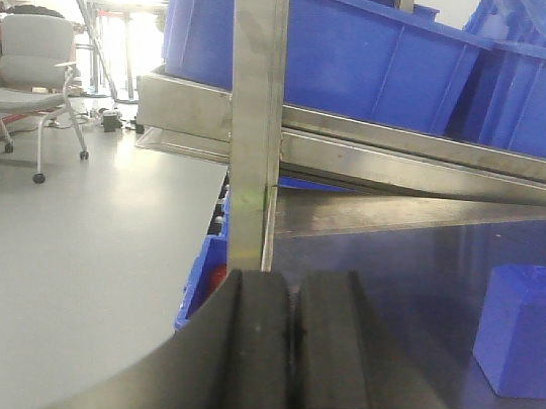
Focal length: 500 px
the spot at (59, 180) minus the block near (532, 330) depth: 220.3 centimetres
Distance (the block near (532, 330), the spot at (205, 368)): 28.6 centimetres
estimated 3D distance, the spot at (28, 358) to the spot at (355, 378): 146.1 centimetres
